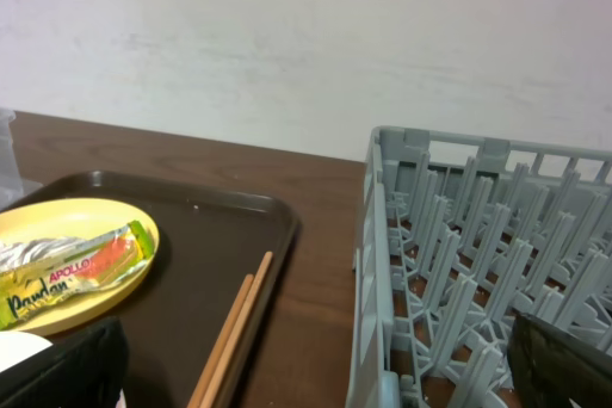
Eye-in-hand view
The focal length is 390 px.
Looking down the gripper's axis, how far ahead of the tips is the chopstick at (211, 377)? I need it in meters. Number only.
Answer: 0.119
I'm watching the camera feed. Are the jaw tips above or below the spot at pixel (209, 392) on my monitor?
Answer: above
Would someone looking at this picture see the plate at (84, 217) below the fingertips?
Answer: no
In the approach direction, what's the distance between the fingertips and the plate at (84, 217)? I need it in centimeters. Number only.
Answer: 28.6
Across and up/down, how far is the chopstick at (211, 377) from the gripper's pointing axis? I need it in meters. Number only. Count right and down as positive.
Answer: (-0.068, 0.143)
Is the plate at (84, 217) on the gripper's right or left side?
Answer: left
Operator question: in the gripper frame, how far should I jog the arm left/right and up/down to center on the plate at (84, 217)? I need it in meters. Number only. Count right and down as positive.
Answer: (-0.237, 0.104)
